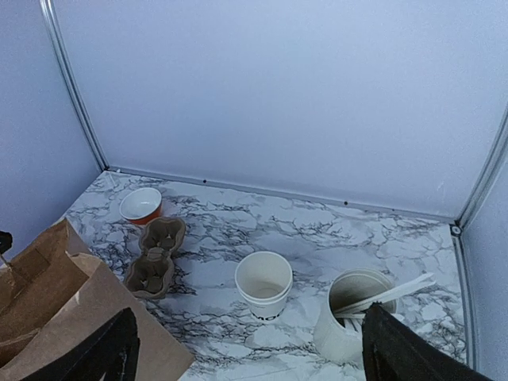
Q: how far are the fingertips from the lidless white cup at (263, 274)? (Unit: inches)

13.6

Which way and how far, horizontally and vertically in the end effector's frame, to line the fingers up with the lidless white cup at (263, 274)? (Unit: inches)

right: 1.0, down: 8.8

